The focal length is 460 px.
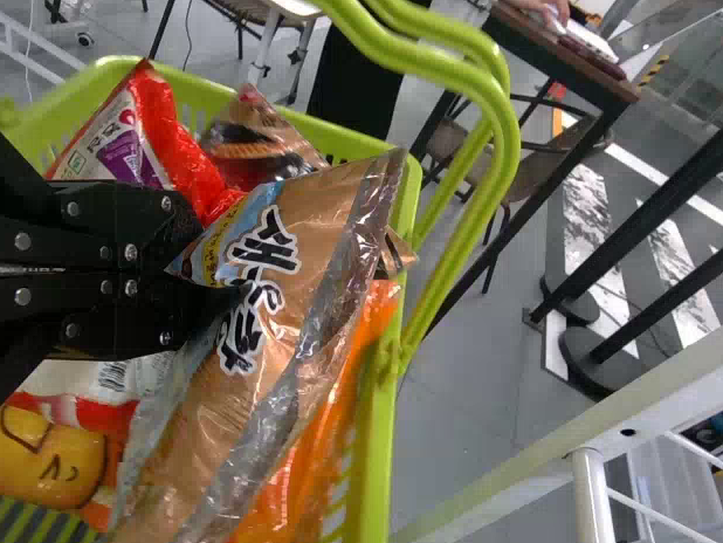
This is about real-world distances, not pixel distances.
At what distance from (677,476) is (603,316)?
817mm

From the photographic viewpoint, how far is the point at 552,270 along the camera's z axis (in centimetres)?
226.8

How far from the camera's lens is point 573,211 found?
2.879 m

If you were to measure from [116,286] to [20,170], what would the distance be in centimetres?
3.7

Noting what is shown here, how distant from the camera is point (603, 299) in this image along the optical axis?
2.305 metres

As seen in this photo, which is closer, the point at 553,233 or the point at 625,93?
the point at 625,93

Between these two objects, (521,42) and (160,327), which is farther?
(521,42)

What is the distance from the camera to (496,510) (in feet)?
0.744

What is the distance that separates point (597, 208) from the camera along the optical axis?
3.076 meters

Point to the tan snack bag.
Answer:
[308, 248]

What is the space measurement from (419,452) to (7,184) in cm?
135.6

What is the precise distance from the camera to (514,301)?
77.59 inches

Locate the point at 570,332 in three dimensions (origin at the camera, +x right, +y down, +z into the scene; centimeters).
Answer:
(87.4, 25.8, 191.8)

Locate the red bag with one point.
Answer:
(159, 107)

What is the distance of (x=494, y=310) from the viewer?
1873 millimetres

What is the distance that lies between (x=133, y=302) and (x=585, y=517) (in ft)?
0.565

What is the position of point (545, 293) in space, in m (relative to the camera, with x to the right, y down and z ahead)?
(0.844, 0.100, 2.103)

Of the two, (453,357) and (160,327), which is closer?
(160,327)

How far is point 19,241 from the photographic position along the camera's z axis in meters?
0.097
